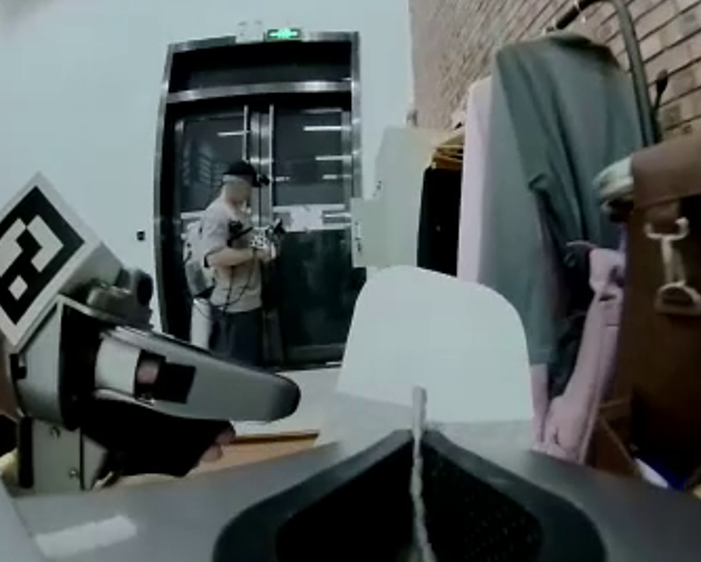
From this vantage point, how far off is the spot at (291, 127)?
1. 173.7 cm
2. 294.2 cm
2.
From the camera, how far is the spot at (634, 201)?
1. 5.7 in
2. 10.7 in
1.
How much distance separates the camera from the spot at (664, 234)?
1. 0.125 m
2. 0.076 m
1.
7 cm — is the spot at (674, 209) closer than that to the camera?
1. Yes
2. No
2.
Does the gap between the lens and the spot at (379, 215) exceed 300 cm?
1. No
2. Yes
1.
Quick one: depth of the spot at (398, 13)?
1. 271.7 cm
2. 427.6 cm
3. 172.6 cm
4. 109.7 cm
1.
